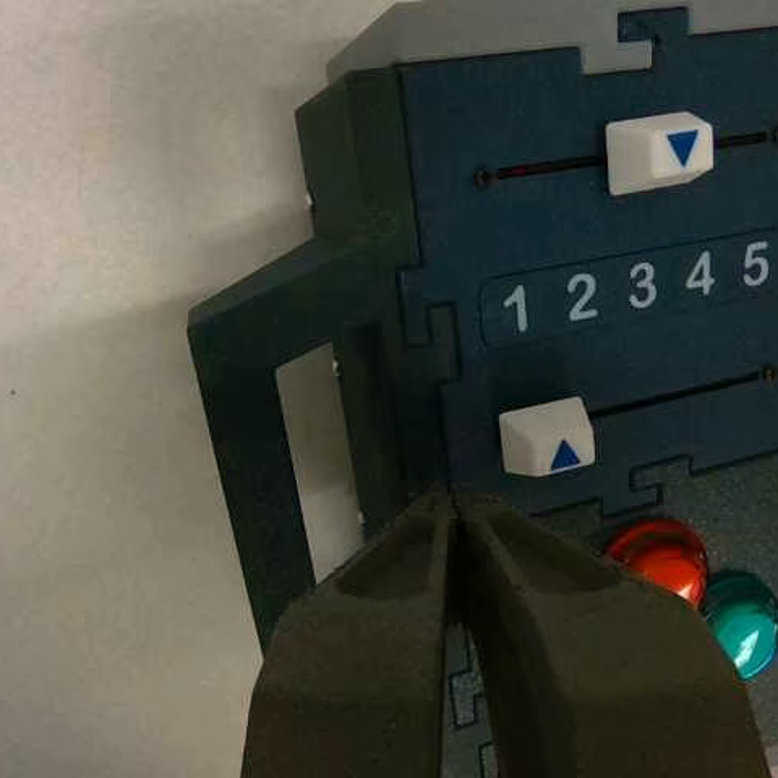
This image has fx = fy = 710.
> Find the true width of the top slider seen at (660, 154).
0.014 m
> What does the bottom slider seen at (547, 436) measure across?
0.020 m
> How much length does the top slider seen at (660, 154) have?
0.020 m
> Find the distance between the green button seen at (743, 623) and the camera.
0.182 m
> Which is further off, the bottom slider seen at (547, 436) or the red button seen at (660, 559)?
The red button
